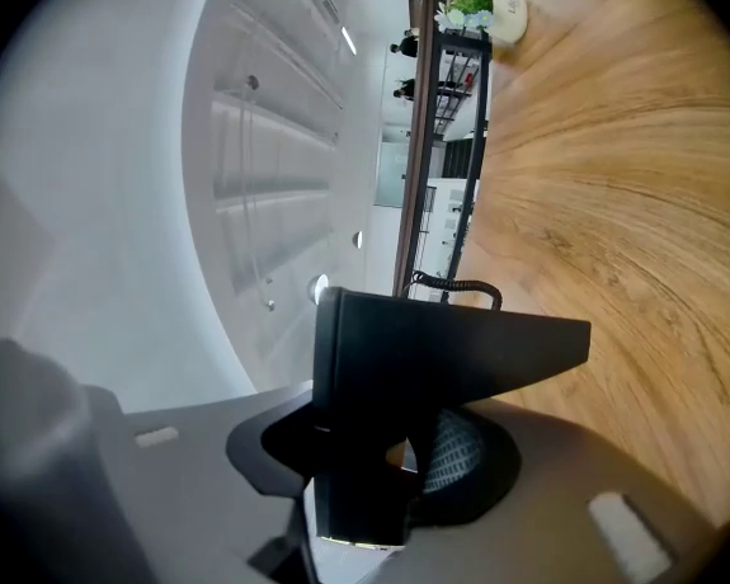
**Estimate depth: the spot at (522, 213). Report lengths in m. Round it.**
0.29

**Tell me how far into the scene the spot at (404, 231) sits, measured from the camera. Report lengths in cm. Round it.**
72

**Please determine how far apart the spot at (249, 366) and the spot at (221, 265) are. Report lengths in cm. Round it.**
98

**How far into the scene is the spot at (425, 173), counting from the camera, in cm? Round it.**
60

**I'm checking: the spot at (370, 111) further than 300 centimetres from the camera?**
yes

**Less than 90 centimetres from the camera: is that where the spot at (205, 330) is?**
no

